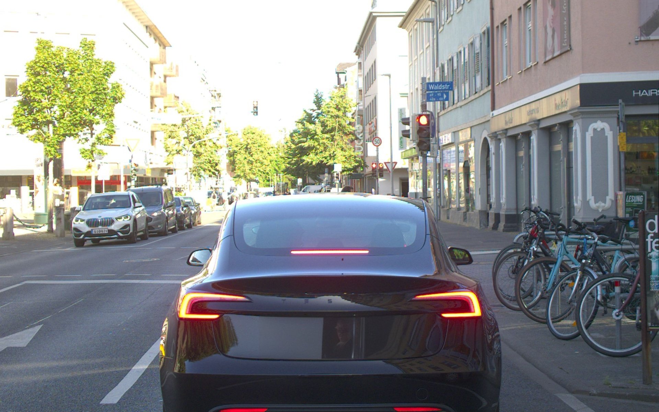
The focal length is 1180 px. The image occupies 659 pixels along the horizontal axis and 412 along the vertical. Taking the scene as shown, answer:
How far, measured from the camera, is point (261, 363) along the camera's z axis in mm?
5770

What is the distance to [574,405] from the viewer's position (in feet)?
26.7

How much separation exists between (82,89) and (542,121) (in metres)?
19.9

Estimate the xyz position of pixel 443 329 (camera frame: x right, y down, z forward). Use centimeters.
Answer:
(57, 62, 574)

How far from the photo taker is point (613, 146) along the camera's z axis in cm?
2701

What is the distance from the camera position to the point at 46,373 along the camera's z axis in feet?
31.9

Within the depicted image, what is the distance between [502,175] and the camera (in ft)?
129

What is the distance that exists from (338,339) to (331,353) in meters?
0.10

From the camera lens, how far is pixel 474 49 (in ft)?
152

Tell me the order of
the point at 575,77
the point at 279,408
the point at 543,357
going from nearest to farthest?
the point at 279,408, the point at 543,357, the point at 575,77

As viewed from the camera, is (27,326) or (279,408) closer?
(279,408)

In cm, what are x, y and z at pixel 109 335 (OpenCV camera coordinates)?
(-223, 136, 1205)

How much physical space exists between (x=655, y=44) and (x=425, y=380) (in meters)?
22.7

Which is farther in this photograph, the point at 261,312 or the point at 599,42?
the point at 599,42

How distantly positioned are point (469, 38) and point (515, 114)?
38.6 ft

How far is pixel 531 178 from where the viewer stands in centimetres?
3725

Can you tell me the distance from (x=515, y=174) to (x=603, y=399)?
1152 inches

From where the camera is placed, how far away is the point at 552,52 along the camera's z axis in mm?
31693

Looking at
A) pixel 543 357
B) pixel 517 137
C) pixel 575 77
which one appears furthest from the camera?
pixel 517 137

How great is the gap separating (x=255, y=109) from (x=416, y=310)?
59.5 meters

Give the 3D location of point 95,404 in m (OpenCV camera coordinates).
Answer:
(-1.64, 1.42, 8.31)

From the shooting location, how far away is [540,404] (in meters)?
8.15

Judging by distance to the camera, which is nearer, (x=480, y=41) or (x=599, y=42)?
(x=599, y=42)
